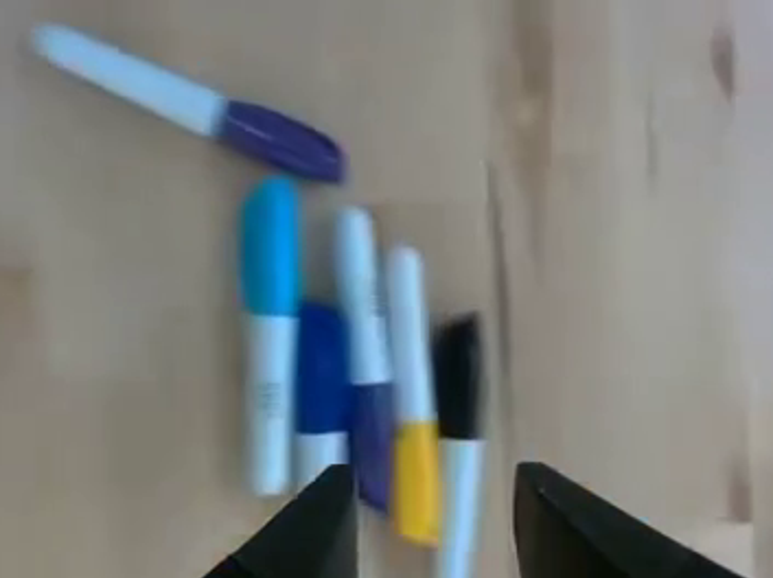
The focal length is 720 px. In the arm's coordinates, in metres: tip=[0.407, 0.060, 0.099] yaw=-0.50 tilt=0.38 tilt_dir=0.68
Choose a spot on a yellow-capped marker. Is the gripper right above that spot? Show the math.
Yellow-capped marker: pixel (417, 502)
Going straight down, the gripper lands at: (366, 447)
Gap right in the picture ≈ 0.015 m
Gap up in the picture ≈ -0.016 m
Picture right, in the arm's axes = (cos(yaw), sin(yaw)) = (cos(-0.50), sin(-0.50)) = (0.878, -0.479)
Picture up, in the arm's axes = (-sin(yaw), cos(yaw)) = (0.479, 0.878)
Move = gap right × picture right + gap up × picture up = 0.015 × (0.878, -0.479) + (-0.016) × (0.479, 0.878) = (0.006, -0.021) m
New position = tip + move = (0.407, 0.060) + (0.006, -0.021) = (0.413, 0.039) m
Length of the move = √(0.006² + (-0.021)²) = 0.022 m
Lined up (within 0.02 m)? 0.022 ≥ 0.02, so no
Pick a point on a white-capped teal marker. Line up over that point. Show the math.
White-capped teal marker: pixel (270, 206)
Going straight down, the gripper lands at: (366, 447)
Gap right in the picture ≈ -0.027 m
Gap up in the picture ≈ 0.066 m
Picture right, in the arm's axes = (cos(yaw), sin(yaw)) = (cos(-0.50), sin(-0.50)) = (0.878, -0.479)
Picture up, in the arm's axes = (-sin(yaw), cos(yaw)) = (0.479, 0.878)
Move = gap right × picture right + gap up × picture up = -0.027 × (0.878, -0.479) + 0.066 × (0.479, 0.878) = (0.008, 0.071) m
New position = tip + move = (0.407, 0.060) + (0.008, 0.071) = (0.415, 0.131) m
Length of the move = √(0.008² + 0.071²) = 0.071 m
Already lined up (within 0.02 m)? 0.071 ≥ 0.02, so no
